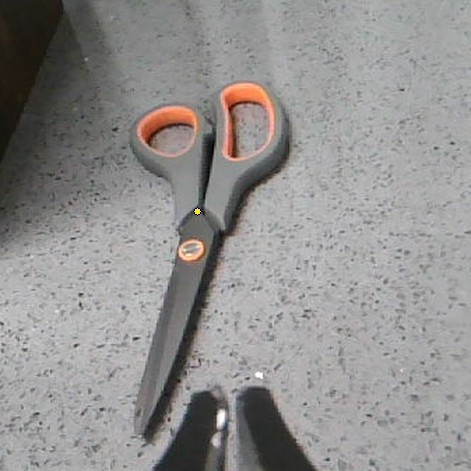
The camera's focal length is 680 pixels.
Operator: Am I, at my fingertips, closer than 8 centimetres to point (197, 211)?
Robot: No
